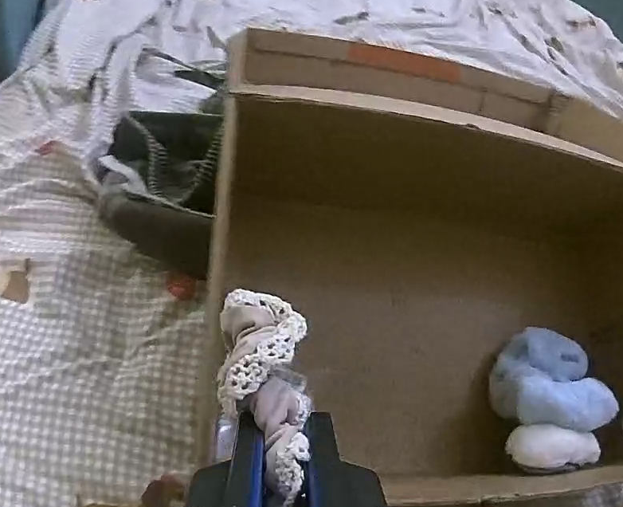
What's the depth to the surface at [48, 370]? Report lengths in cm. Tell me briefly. The surface at [48, 370] is at a depth of 27.0 centimetres.
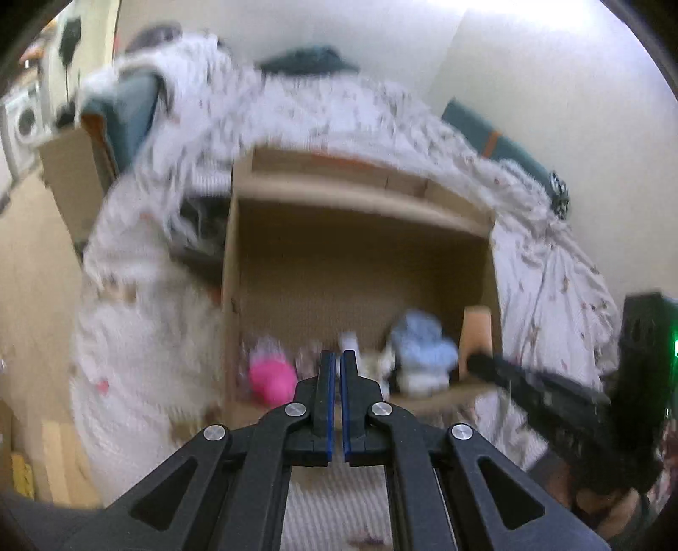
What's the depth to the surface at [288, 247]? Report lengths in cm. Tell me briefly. The surface at [288, 247] is at a depth of 30.7 centimetres.
